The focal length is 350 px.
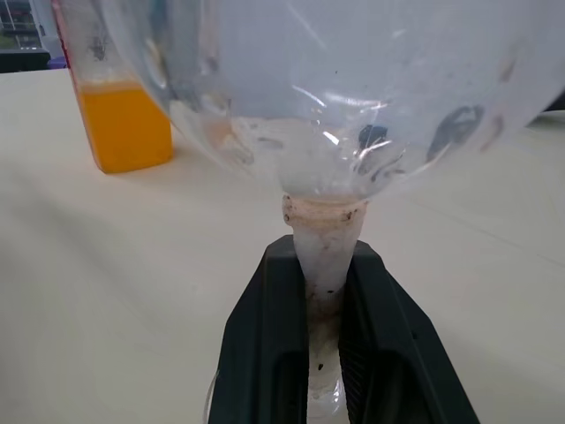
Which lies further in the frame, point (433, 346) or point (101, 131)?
point (101, 131)

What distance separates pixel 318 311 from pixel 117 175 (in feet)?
0.702

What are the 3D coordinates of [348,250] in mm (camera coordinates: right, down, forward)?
(14, 8, 70)

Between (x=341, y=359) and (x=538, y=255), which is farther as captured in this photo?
(x=538, y=255)

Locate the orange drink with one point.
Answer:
(124,129)

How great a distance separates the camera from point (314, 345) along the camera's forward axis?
0.252ft

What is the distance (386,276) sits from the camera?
0.071m

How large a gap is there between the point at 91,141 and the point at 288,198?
21.8 centimetres

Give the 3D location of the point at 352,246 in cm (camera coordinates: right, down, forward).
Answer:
(1.5, 0.7, 7.0)

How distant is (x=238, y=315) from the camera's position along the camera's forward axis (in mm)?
65

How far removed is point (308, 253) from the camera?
70 millimetres

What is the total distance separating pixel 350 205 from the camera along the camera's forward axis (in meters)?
0.064

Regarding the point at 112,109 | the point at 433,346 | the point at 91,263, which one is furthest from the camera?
the point at 112,109

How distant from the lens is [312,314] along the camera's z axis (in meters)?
0.075

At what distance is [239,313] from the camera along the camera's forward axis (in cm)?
6.5

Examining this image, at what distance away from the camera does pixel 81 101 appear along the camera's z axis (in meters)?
0.222

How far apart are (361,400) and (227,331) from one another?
0.029 m

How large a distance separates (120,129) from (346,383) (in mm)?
226
